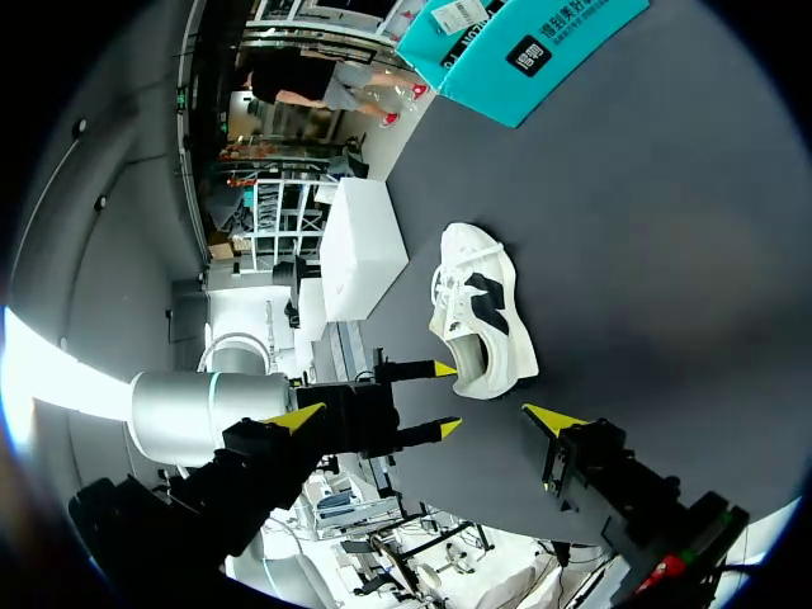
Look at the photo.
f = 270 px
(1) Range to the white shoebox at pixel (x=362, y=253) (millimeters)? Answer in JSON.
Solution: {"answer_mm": 595}
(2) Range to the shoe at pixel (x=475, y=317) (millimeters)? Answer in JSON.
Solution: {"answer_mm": 350}
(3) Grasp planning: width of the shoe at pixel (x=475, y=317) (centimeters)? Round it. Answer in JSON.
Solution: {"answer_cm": 13}
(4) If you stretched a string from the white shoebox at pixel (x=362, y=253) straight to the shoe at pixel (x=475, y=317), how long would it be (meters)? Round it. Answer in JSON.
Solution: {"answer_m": 0.36}
